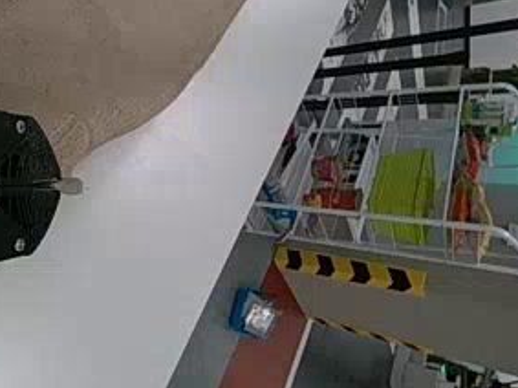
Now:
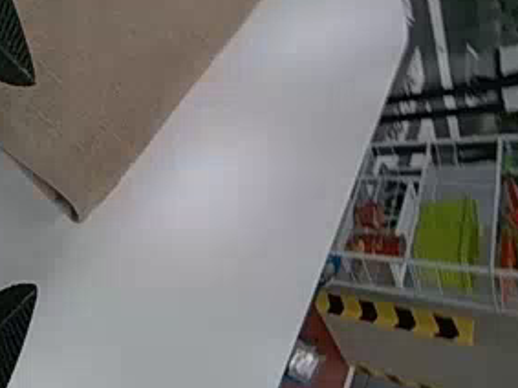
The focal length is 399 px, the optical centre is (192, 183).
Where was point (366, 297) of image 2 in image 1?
[324, 252]
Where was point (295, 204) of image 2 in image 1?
[203, 141]
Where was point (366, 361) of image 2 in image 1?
[323, 314]
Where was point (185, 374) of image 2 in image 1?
[15, 363]
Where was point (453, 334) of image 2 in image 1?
[405, 286]
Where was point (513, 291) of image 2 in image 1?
[463, 244]
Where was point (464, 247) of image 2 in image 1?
[419, 201]
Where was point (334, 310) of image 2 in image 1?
[292, 265]
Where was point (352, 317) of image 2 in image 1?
[310, 272]
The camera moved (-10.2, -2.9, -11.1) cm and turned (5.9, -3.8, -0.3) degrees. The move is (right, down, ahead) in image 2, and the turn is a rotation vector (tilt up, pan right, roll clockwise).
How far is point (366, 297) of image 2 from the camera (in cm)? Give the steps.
Match in image 1: (324, 252)
Lens distortion: small
With the camera's turn undone = (324, 252) rotated by (-5.9, 3.8, 0.3) degrees = (357, 298)
Disparity in x = 357 - 366 = -9 px, too small to triangulate
Depth by eye ≈ 226.0 cm
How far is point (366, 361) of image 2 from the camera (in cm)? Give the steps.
Match in image 1: (323, 314)
Lens distortion: small
With the camera's turn undone = (323, 314) rotated by (-5.9, 3.8, 0.3) degrees = (358, 366)
Disparity in x = 358 - 366 = -8 px, too small to triangulate
Depth by eye ≈ 261.2 cm
